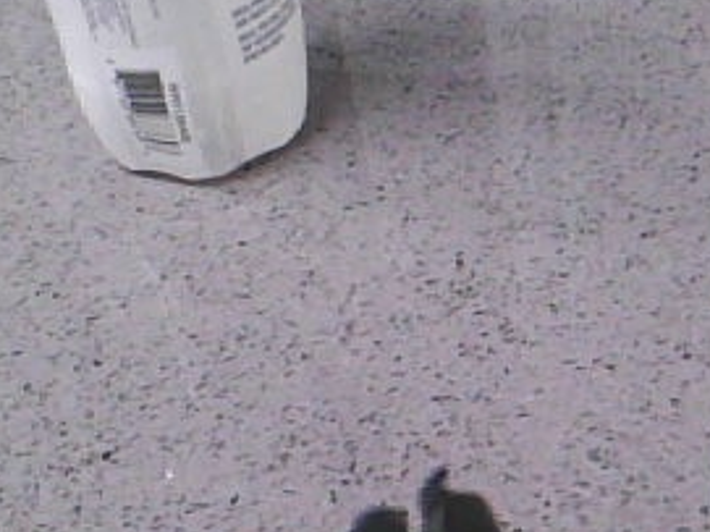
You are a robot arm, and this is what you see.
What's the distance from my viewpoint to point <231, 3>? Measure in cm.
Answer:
36.4
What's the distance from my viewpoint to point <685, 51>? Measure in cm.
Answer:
41.9
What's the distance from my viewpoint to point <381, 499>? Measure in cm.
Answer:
29.9
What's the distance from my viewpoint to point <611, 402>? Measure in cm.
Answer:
31.0
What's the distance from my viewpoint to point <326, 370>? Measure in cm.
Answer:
33.2
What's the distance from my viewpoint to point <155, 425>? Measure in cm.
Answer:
32.6
